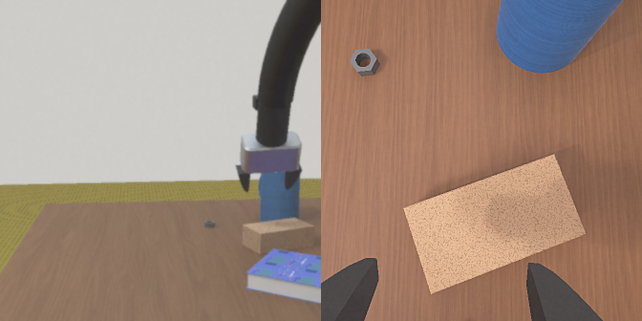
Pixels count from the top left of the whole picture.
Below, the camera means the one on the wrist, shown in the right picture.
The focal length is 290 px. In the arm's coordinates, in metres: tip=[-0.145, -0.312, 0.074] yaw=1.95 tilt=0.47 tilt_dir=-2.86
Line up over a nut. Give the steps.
Nut: pixel (362, 55)
Going straight down, the gripper lands at: (456, 243)
Gap right in the picture ~ -0.084 m
Gap up in the picture ~ 0.145 m
Picture right, in the arm's axes = (cos(yaw), sin(yaw)) = (cos(1.95), sin(1.95)) = (-0.370, 0.929)
Picture up, in the arm's axes = (-sin(yaw), cos(yaw)) = (-0.929, -0.370)
Move = gap right * picture right + gap up * picture up = -0.084 * (-0.370, 0.929) + 0.145 * (-0.929, -0.370) = (-0.104, -0.132) m
Target = tip + move = (-0.145, -0.312) + (-0.104, -0.132) = (-0.249, -0.444) m
Length of the move = sqrt((-0.104)**2 + (-0.132)**2) = 0.168 m
Lined up before moving (within 0.02 m)? 0.168 >= 0.02, so no
